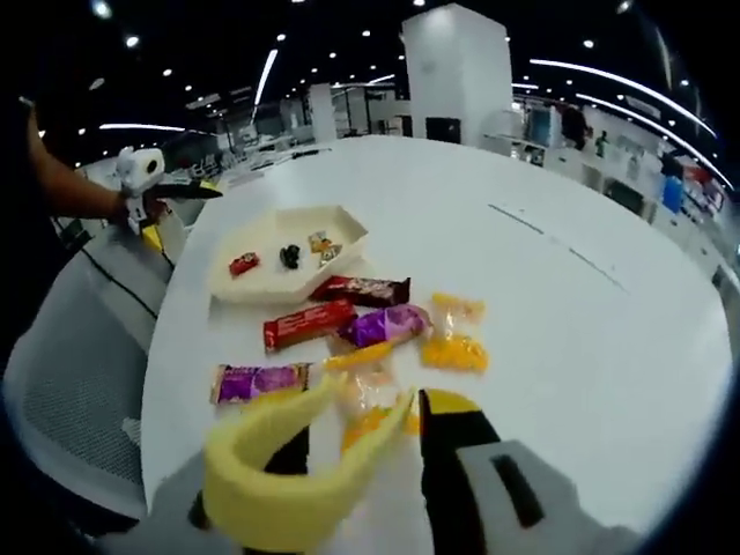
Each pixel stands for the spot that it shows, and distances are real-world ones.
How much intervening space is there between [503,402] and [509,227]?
11.31 inches

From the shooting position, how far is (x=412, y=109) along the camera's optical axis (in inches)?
106.87

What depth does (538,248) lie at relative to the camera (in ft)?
0.91

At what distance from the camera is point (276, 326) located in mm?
205

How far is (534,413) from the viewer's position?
123 mm

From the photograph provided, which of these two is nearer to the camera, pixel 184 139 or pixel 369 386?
pixel 369 386

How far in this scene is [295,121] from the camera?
5.05 meters

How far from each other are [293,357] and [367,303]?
84 millimetres

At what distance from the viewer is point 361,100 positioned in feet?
16.32

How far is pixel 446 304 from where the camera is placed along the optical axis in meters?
0.20

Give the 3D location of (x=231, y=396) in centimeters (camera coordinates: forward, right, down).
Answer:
(15.1, -10.2, 8.6)

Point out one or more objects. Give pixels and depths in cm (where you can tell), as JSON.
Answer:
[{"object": "tray", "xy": [260, 286]}, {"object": "red bar", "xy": [308, 326], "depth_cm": 20.2}, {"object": "orange-filled clear packet", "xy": [368, 407]}, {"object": "purple bar", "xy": [257, 380], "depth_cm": 15.6}, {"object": "dark brown bar", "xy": [361, 287], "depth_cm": 23.4}]

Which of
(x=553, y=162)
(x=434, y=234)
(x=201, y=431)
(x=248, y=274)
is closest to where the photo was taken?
(x=201, y=431)

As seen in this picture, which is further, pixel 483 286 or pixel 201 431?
pixel 483 286

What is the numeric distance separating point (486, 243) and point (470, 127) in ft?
9.03

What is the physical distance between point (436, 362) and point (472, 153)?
1004 mm

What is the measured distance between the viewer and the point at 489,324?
0.19 m

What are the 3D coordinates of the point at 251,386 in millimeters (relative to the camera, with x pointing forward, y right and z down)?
(154, -84, 76)
